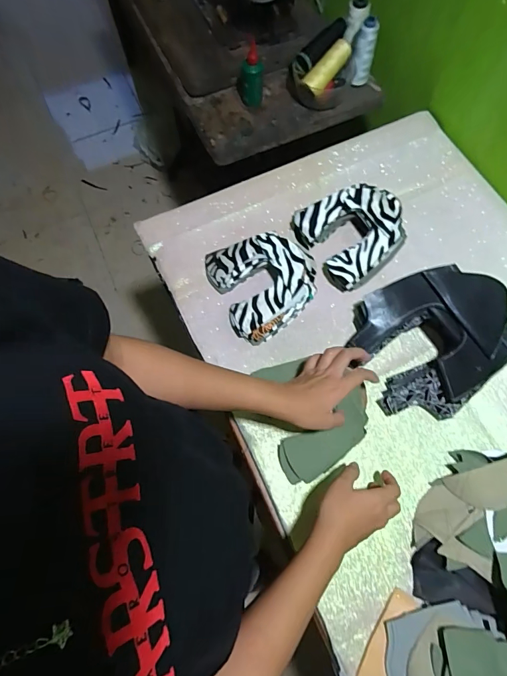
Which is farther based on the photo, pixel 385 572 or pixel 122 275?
pixel 122 275

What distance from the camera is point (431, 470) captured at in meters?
0.535

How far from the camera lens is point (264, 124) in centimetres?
77.9

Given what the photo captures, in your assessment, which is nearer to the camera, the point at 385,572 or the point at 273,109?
the point at 385,572

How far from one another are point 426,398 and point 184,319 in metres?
0.383

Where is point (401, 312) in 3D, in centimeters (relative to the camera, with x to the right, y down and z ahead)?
(21.6, -3.7, 56.2)

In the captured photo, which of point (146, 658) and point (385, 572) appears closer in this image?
point (146, 658)

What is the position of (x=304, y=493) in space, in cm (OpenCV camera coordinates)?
(7.0, 21.2, 52.7)

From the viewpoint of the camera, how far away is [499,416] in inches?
21.90

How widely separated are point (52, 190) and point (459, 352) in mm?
1669

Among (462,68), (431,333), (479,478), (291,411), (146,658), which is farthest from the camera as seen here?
(462,68)

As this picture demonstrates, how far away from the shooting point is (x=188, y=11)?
0.842 metres

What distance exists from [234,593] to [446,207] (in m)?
0.701

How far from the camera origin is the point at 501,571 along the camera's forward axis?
17.81 inches

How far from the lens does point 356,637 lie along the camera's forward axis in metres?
0.470

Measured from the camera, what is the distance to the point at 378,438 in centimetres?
55.5

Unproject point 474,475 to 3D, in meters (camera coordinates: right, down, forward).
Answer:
(0.297, 0.185, 0.519)

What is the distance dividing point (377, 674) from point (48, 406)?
0.500m

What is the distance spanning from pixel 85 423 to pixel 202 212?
560mm

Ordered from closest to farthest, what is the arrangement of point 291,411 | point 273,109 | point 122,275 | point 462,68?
point 291,411, point 462,68, point 273,109, point 122,275

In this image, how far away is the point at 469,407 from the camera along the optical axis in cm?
55.8

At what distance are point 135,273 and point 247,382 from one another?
1.183 metres

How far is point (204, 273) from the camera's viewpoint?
653 mm
